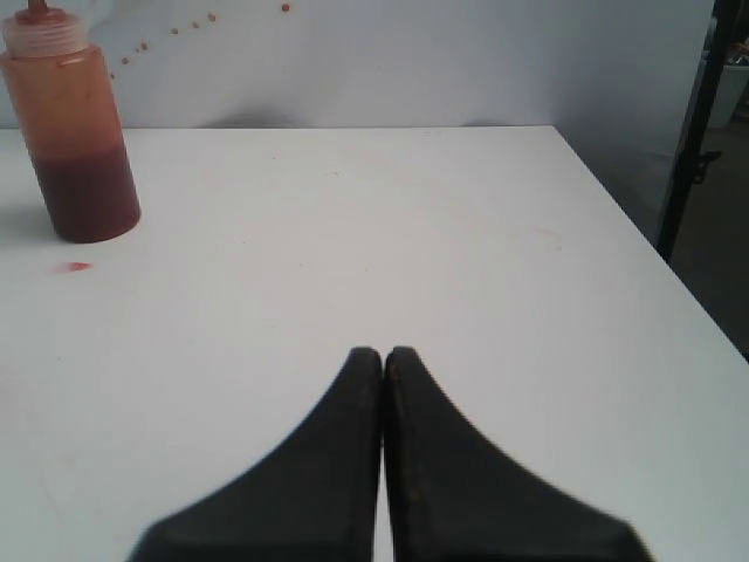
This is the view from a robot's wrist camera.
* **lateral and vertical TCP move to the bottle:** left by 20.4 centimeters; up by 1.3 centimeters
* **range to the bottle:** 40.0 centimeters
